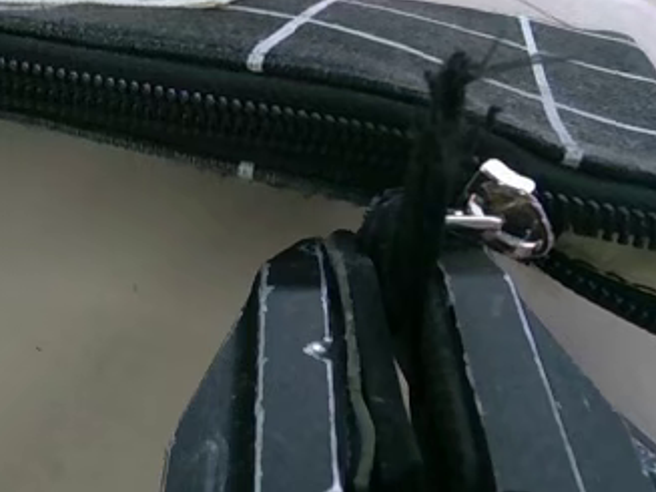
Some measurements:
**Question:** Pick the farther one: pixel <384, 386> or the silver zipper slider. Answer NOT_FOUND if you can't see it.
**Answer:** The silver zipper slider is further away.

